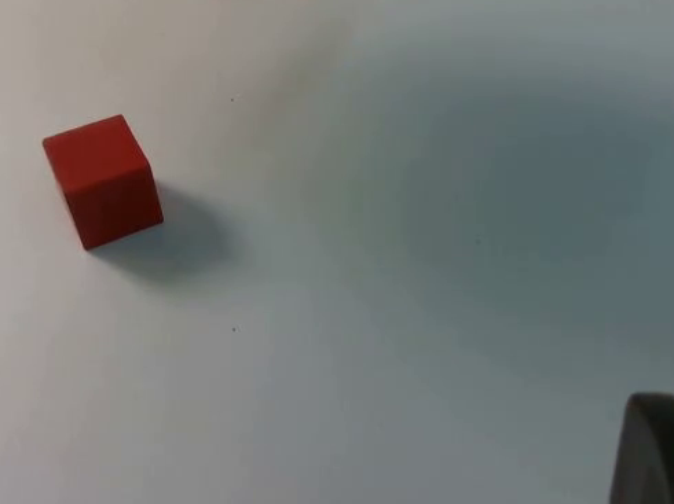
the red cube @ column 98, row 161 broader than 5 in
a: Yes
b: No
b
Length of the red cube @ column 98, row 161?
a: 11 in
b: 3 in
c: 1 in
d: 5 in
b
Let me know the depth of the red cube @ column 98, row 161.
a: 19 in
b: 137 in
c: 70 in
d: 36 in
a
